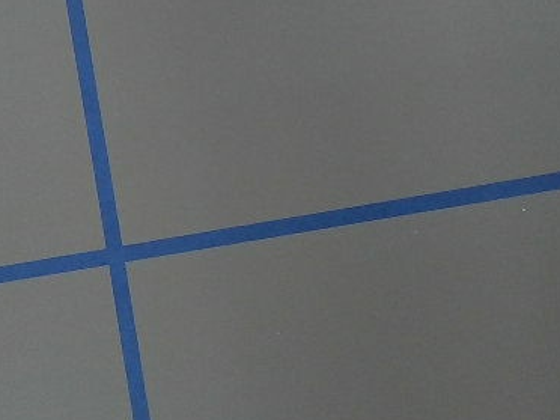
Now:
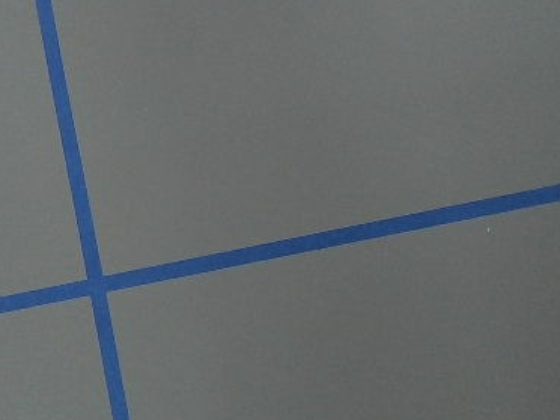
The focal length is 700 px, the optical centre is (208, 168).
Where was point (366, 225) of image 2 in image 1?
[397, 201]
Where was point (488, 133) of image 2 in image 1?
[528, 110]
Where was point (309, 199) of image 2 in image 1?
[339, 173]
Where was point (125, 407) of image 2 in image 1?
[142, 380]
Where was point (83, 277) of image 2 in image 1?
[102, 246]
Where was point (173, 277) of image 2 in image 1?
[196, 249]
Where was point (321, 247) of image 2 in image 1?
[350, 223]
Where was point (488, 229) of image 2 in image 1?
[523, 210]
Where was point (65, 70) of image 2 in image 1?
[89, 30]
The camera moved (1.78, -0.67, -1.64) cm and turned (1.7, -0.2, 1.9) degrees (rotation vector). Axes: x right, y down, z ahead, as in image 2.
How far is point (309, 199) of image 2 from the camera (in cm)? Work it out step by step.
Same point in image 1: (339, 173)
Lens distortion: small
Corrected for the turn = (339, 173) rotated by (-1.7, 0.2, -1.9) degrees = (342, 189)
Shift in x = 342 - 309 = 33 px
Pixels from centre = 342 - 208 = 134 px
Depth = (focal length · move right - pixels from centre · move ahead) / shift = (700 · 1.78 - 134 · (-1.64)) / 33 = (1246 - (-219.76)) / 33 = 1465.76 / 33 = 44.4 cm
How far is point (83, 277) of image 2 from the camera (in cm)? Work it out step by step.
Same point in image 1: (102, 246)
Lens distortion: small
Corrected for the turn = (102, 246) rotated by (-1.7, 0.2, -1.9) degrees = (107, 271)
Shift in x = 107 - 83 = 24 px
Pixels from centre = 107 - 208 = -101 px
Depth = (focal length · move right - pixels from centre · move ahead) / shift = (700 · 1.78 - (-101) · (-1.64)) / 24 = (1246 - 165.64) / 24 = 1080.36 / 24 = 45.0 cm
